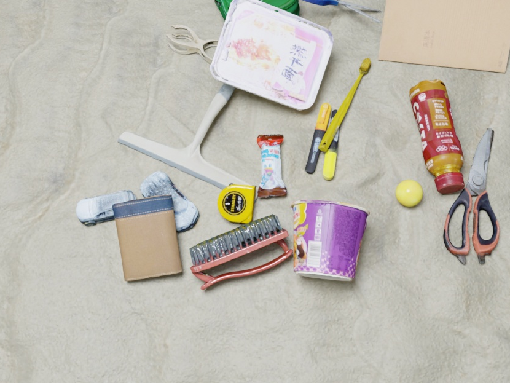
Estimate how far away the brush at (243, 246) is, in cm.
80.2
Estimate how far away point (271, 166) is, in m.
0.86
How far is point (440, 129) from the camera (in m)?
0.83
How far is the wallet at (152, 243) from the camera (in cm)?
81.3
